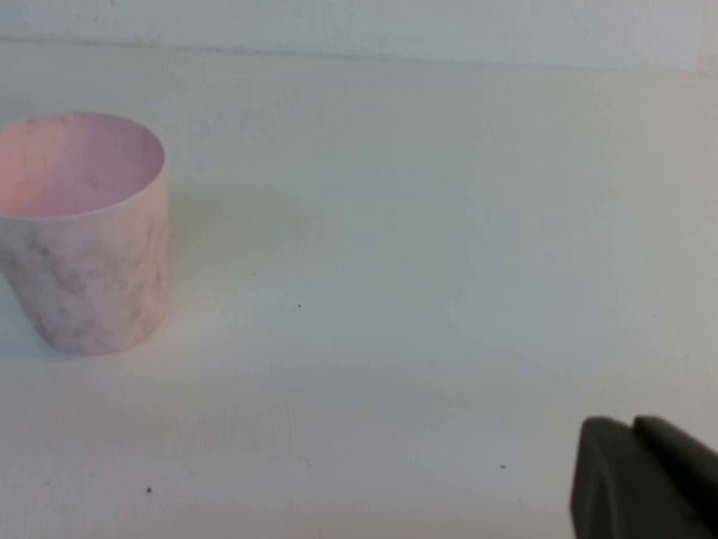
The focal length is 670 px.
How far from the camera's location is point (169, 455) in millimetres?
269

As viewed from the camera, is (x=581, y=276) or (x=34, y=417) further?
(x=581, y=276)

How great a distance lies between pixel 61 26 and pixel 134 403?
0.384m

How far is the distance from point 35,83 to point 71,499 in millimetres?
353

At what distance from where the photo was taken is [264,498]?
25.7 centimetres

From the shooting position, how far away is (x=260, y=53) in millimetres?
553

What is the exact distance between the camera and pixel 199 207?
0.393 meters

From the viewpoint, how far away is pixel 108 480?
0.259m

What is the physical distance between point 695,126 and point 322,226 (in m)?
0.306

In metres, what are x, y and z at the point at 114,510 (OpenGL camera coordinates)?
(-0.088, -0.082, -0.250)

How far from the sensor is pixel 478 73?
549mm

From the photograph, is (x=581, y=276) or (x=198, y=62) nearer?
(x=581, y=276)

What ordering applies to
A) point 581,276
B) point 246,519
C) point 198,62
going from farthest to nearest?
point 198,62 > point 581,276 > point 246,519

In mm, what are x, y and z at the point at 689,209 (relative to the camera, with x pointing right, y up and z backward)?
(208, 48, -421)

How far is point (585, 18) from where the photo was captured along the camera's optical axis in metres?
0.531

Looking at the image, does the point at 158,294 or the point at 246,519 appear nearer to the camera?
the point at 246,519

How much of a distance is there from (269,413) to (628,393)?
0.161 meters

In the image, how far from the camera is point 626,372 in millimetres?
316

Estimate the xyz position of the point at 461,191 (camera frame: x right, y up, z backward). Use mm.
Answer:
(68, 60, -422)

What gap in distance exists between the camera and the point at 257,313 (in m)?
0.331

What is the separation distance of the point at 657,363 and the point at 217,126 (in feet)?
1.027

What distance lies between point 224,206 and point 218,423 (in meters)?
0.157

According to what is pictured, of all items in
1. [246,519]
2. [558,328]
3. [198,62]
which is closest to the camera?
[246,519]
